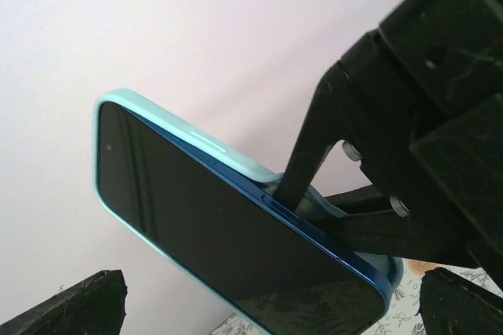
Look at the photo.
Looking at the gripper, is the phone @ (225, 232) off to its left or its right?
left
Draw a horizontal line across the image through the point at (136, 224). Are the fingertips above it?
no
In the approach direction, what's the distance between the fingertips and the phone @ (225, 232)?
about 3.8 cm
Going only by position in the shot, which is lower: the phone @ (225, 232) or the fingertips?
the fingertips
